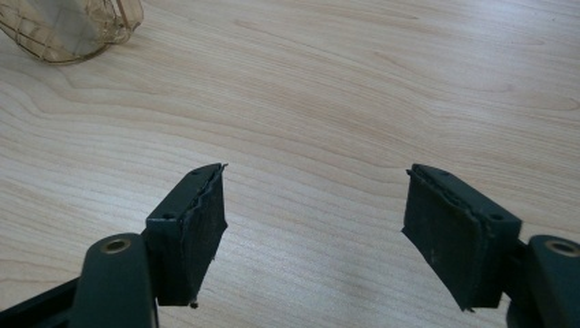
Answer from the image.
How far does the surface at (386, 93) lie from the point of view of this shot? Round it. Reply in plain English.
=> The depth is 8 inches.
In this picture, how far from the camera is the surface at (140, 64)? Round it. Reply in plain English.
=> Roughly 8 inches.
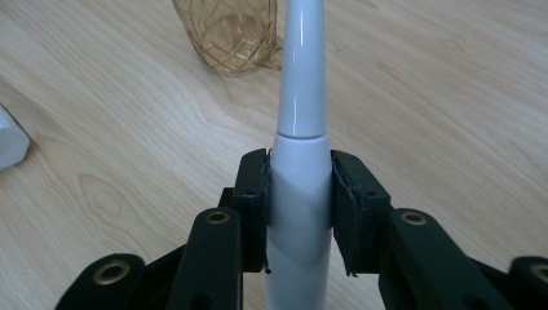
How far does the surface at (229, 38) lie from the point of view of this shot? Round it. Reply in plain English.
=> The depth is 8 inches.
In this picture, how far from the camera is the surface at (423, 63)? Round it. Reply in plain English.
=> Roughly 9 inches.
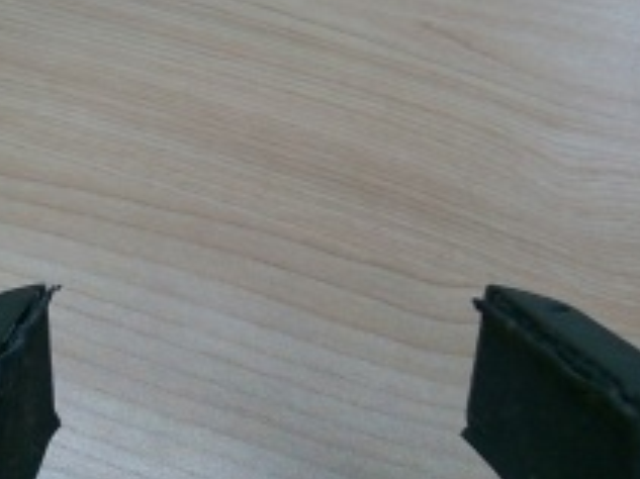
How far does the surface at (162, 310) lie from the point of view of this shot? Round it. Reply in plain English.
=> The depth is 6 inches.
In this picture, how far from the camera is the surface at (168, 186)? Round it. Reply in plain English.
=> Roughly 7 inches.
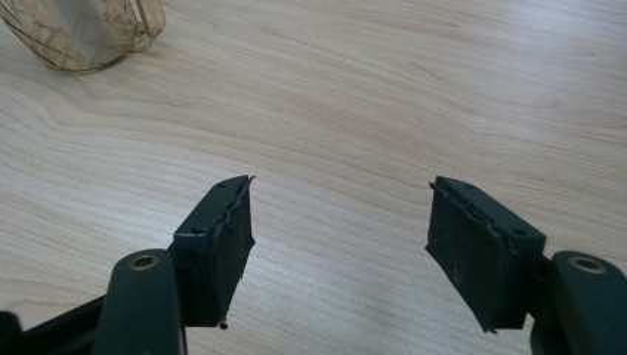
How far does the surface at (215, 56) lie from the point of view of this shot? Round it. Reply in plain English.
=> The depth is 9 inches.
In this picture, how far from the camera is the surface at (590, 96)? Round it. Reply in plain English.
=> Roughly 8 inches.
